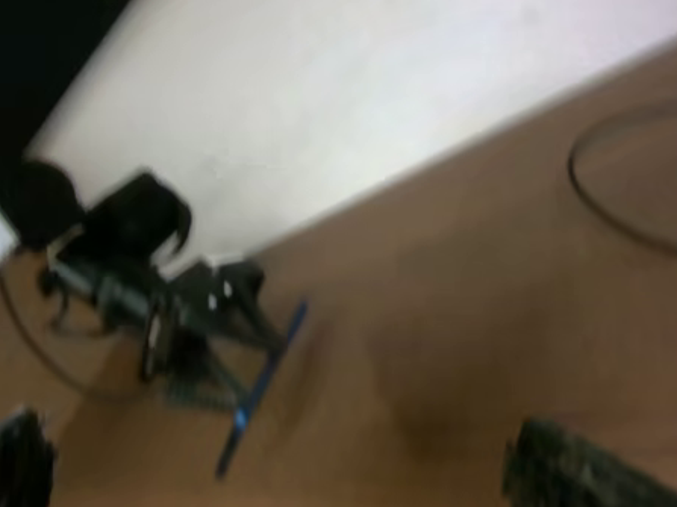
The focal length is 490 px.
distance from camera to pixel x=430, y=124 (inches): 24
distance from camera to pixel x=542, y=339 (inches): 15
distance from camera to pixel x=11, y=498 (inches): 3
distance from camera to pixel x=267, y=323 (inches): 15
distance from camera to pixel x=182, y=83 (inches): 26
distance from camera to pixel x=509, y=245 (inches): 18
